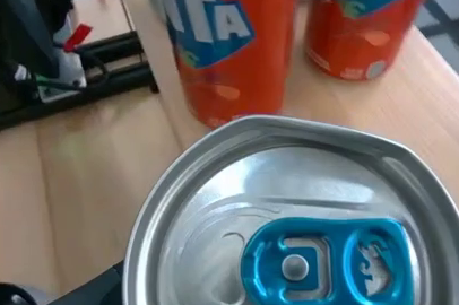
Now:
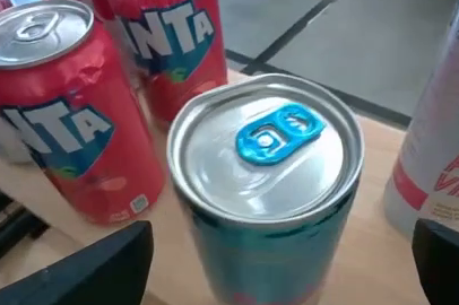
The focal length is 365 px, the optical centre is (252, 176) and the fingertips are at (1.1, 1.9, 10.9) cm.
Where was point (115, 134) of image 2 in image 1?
[251, 45]
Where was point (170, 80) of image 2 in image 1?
[341, 11]
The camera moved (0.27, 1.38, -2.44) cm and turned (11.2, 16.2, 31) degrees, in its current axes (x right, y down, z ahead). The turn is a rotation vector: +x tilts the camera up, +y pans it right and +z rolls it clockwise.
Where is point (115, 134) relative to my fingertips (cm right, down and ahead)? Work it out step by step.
In image 1: (251, 45)
Lens distortion: small
Corrected for the turn = (251, 45) rotated by (-11.2, -16.2, -31) degrees = (101, 160)
Shift in y = 160 - 134 = 26 px
Pixels from centre = 160 - 176 = -16 px
Depth = (focal length × move down - pixels from centre × move ahead) / shift = (365 × 1.38 - (-16) × (-2.44)) / 26 = (503.7 - 39.04) / 26 = 464.66 / 26 = 17.9 cm
Right of the camera = (x - centre x) × depth / focal length = (115 - 252) × 17.9 / 365 = -6.7 cm
Down from the camera = (y - centre y) × depth / focal length = (134 - 176) × 17.9 / 365 = -2.1 cm
Offset = (right, down, depth) - fingertips = (-6.7, -2.1, 17.9) - (1.1, 1.9, 10.9) = (-7.8, -4.0, 7.0) cm
Between the fingers? no
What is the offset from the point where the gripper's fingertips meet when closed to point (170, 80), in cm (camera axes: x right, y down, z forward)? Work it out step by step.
In image 1: (341, 11)
Lens distortion: small, but the parallax is too slight for a reliable depth
Estimated depth ≈ 23.8 cm
Right of the camera = (x - centre x) × depth / focal length = (170 - 252) × 23.8 / 365 = -5.3 cm
Down from the camera = (y - centre y) × depth / focal length = (80 - 176) × 23.8 / 365 = -6.3 cm
Offset = (right, down, depth) - fingertips = (-5.3, -6.3, 23.8) - (1.1, 1.9, 10.9) = (-6.4, -8.2, 12.9) cm
Between the fingers? no
